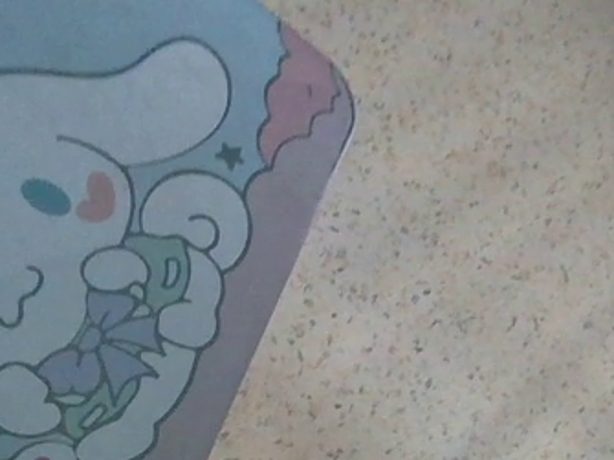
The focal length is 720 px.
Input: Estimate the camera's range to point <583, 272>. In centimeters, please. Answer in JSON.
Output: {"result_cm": 31.0}
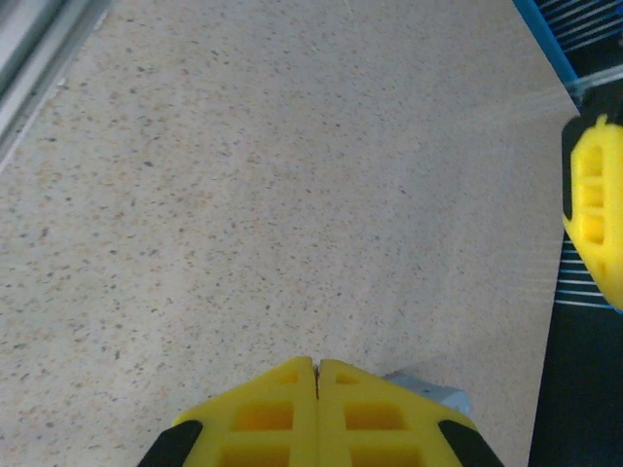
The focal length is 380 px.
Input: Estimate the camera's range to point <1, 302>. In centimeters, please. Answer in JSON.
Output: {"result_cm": 20.5}
